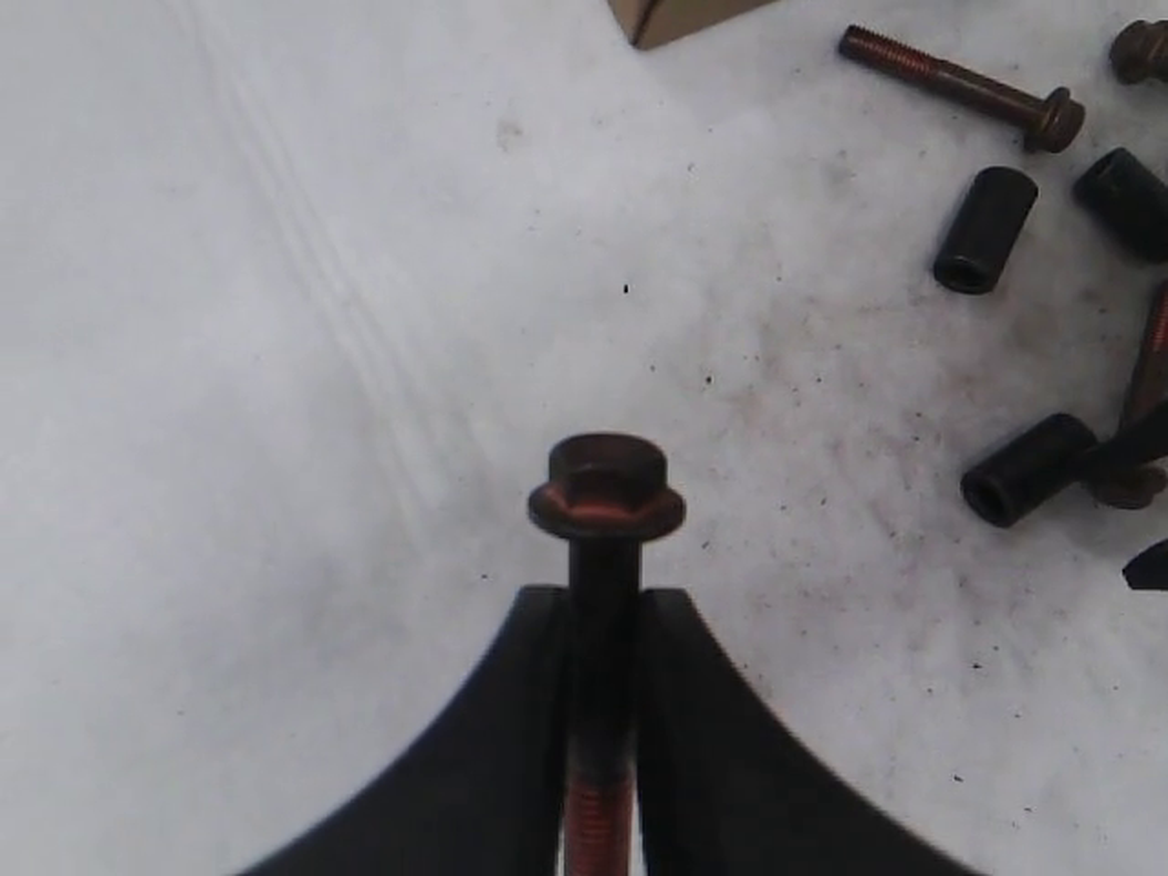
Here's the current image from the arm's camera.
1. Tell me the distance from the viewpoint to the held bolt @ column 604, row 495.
Approx. 10.1 centimeters
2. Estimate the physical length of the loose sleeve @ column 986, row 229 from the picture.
Approx. 3.7 centimeters
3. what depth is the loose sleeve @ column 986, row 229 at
Approx. 25.2 centimeters
